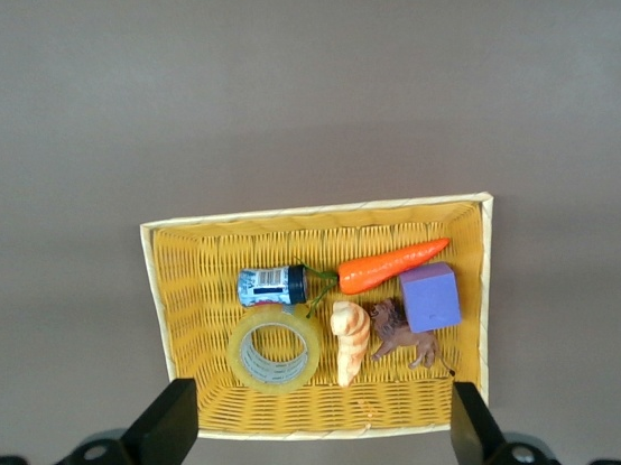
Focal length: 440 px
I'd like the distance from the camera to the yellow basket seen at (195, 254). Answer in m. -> 0.541
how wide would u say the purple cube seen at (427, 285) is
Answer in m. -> 0.061
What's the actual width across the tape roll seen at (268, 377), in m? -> 0.111
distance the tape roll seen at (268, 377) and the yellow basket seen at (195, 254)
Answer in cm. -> 17.8
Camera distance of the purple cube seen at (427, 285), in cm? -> 49.5
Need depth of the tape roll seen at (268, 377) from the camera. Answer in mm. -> 542
